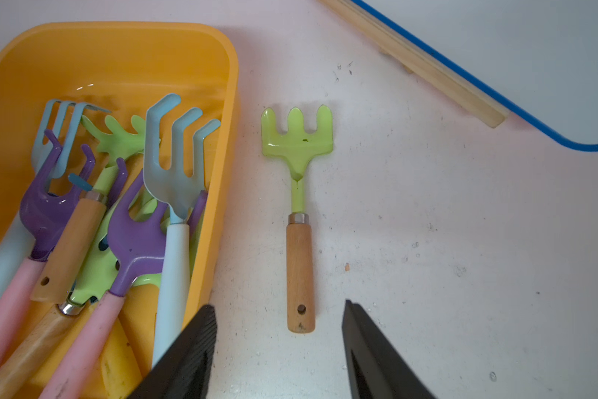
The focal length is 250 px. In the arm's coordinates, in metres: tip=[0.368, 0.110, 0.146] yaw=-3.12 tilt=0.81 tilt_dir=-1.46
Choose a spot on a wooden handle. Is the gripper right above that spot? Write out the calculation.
Wooden handle: pixel (300, 279)
Where the gripper would land: (296, 294)
Offset right in the image ~ 0.004 m
Offset up in the image ~ 0.011 m
Image right, in the arm's axes = (cos(yaw), sin(yaw)) = (cos(-3.12), sin(-3.12)) = (-1.000, -0.022)
Image up, in the arm's axes = (-sin(yaw), cos(yaw)) = (0.022, -1.000)
Move = offset right * image right + offset up * image up = 0.004 * (-1.000, -0.022) + 0.011 * (0.022, -1.000) = (-0.004, -0.011) m
Goal = tip + move = (0.368, 0.110) + (-0.004, -0.011) = (0.364, 0.099) m
Length of the move = sqrt((-0.004)**2 + (-0.011)**2) = 0.012 m
Lined up (within 0.02 m)? 0.012 < 0.02, so yes
